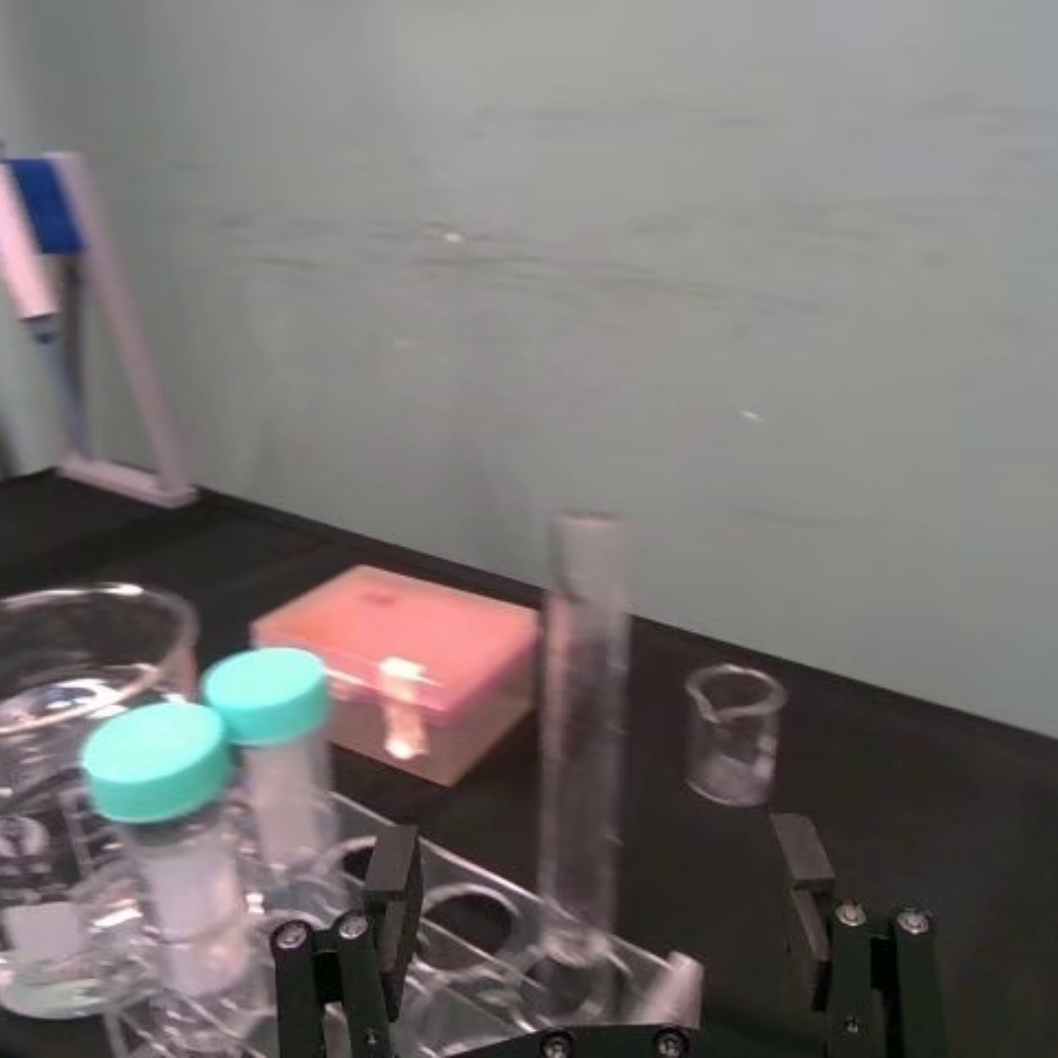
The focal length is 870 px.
[request] What's the actual width across the test tube at x=587, y=600?
A. 19 millimeters B. 35 millimeters
[reply] A. 19 millimeters
[request] How far from the camera would you say the test tube at x=587, y=600 is?
A. 95 millimeters B. 21 millimeters C. 45 millimeters D. 201 millimeters
[reply] D. 201 millimeters
